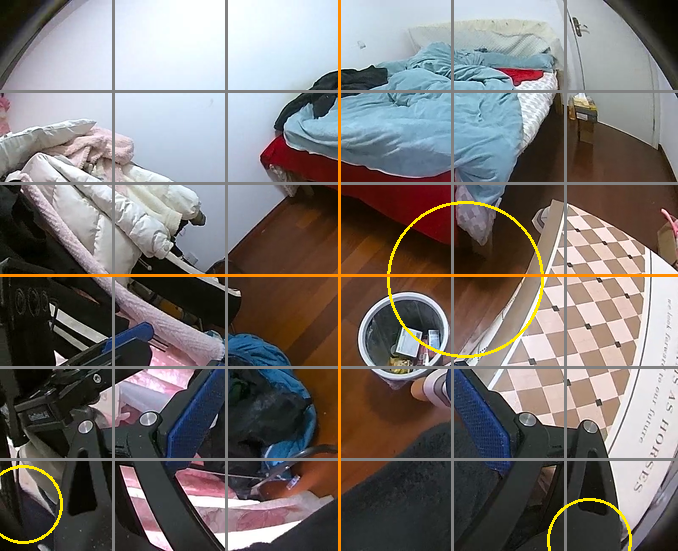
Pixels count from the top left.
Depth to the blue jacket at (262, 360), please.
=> 939 mm
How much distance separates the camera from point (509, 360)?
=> 370 mm
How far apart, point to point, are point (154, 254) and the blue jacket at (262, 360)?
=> 559 mm
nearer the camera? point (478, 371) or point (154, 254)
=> point (478, 371)
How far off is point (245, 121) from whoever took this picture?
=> 1469 mm
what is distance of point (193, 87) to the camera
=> 1126 mm
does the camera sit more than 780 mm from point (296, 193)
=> yes
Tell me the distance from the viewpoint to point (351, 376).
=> 965 mm
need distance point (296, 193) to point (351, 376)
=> 1472 mm
